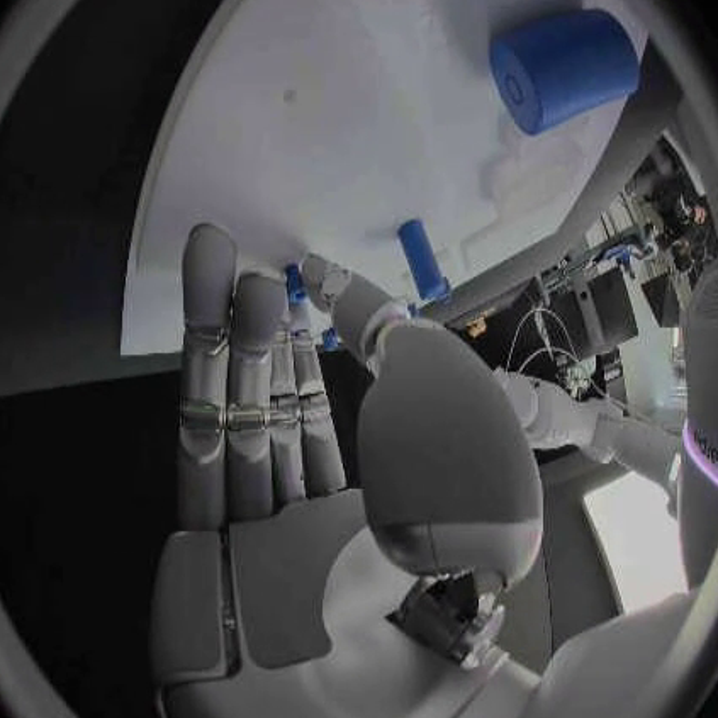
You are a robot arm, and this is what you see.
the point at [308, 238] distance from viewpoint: 11.4 cm
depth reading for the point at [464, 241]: 20.0 cm
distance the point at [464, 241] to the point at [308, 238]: 16.1 cm
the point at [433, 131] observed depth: 8.0 cm
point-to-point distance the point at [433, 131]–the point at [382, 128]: 2.7 cm
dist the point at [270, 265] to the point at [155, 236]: 6.5 cm
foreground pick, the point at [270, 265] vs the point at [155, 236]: the point at [155, 236]
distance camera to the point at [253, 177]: 6.7 cm
